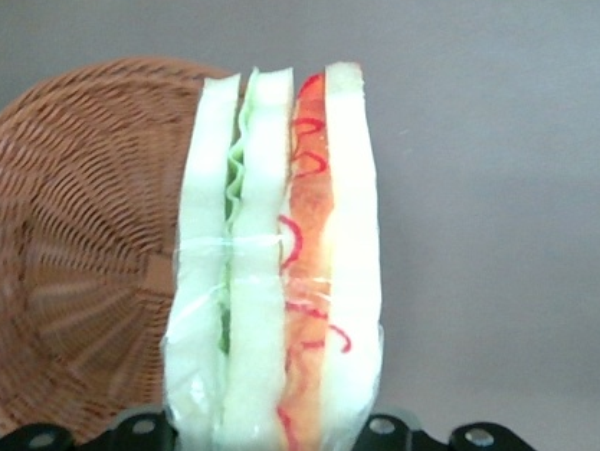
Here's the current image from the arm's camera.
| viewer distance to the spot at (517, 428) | 42.3 cm. |
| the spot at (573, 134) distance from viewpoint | 38.8 cm. |
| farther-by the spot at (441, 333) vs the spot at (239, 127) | 25.9 cm. |
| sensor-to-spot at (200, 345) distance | 12.6 cm. |
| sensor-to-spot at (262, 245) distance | 13.4 cm. |
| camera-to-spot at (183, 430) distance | 11.9 cm. |
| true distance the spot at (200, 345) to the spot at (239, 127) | 6.3 cm. |
